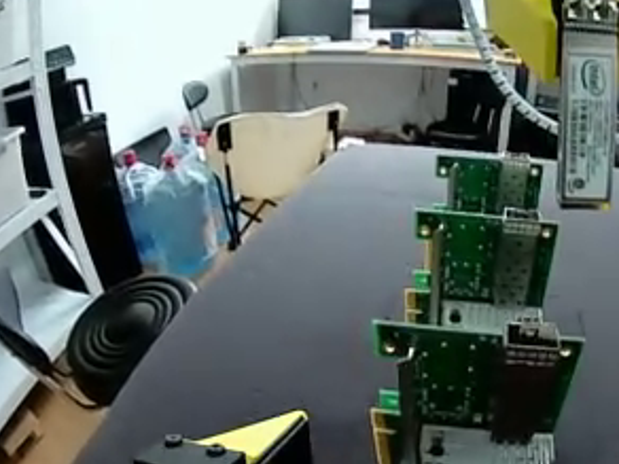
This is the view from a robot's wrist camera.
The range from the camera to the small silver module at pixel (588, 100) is 8.8 centimeters.
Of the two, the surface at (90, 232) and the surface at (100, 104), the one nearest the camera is the surface at (90, 232).
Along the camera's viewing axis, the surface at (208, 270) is 195.1 centimeters out.
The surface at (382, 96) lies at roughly 302.5 centimeters from the camera.
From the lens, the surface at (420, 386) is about 13.7 centimeters away.
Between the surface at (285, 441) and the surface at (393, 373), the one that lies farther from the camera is the surface at (393, 373).
